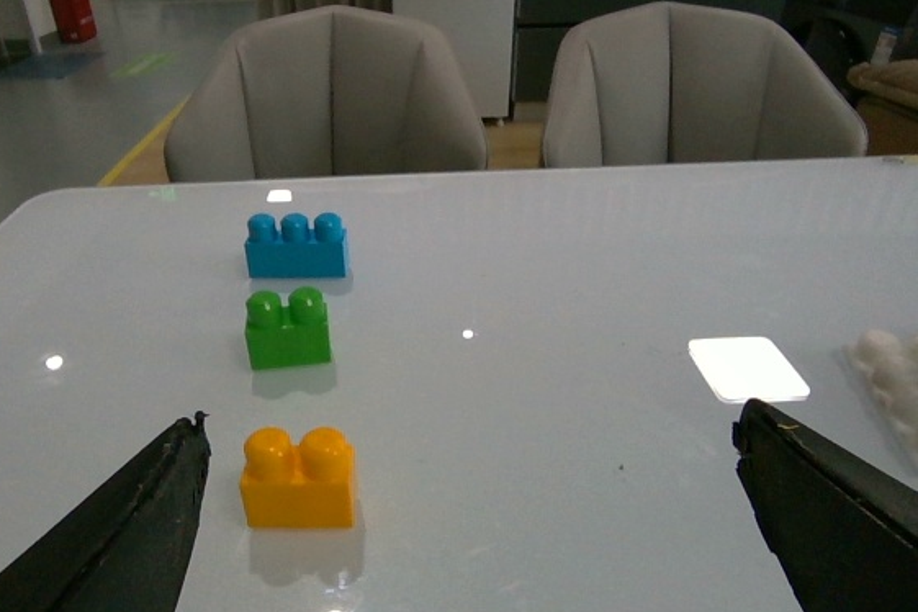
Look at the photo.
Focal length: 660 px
The breadth of the yellow block is about 6 cm.
The camera sees the yellow block at a depth of 37 cm.
